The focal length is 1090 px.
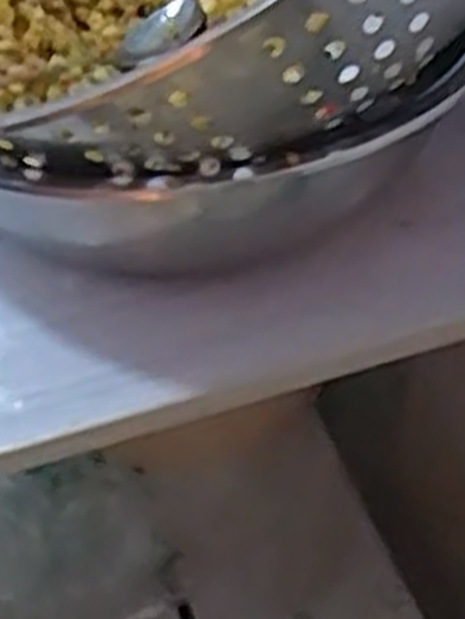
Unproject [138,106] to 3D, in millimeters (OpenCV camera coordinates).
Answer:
(-34, -74, 390)

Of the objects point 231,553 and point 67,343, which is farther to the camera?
point 231,553

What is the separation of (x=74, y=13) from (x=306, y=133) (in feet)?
0.689

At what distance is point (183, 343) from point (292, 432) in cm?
38.3

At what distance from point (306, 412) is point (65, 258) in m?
0.398

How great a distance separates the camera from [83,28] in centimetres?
57.8

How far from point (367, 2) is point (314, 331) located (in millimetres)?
188

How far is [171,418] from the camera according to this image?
0.494 meters

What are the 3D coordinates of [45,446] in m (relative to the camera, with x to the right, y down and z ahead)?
(-0.083, 0.060, 0.483)

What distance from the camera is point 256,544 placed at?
82.1 cm

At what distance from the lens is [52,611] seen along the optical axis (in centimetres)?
72.7

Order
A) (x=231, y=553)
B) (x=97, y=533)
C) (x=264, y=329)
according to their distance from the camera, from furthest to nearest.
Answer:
(x=231, y=553) → (x=97, y=533) → (x=264, y=329)

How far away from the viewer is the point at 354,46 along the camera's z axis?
1.274 ft

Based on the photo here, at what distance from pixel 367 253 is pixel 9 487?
31.3 cm

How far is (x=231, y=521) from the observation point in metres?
0.827

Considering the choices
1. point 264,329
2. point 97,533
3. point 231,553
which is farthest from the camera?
point 231,553

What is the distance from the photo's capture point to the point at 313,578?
2.675ft

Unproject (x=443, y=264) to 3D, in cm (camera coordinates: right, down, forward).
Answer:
(10.3, -2.3, 54.5)

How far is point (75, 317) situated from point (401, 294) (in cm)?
15.9

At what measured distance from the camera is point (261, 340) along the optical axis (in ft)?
1.687

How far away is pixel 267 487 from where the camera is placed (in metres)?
0.847

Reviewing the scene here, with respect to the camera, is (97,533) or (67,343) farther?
(97,533)
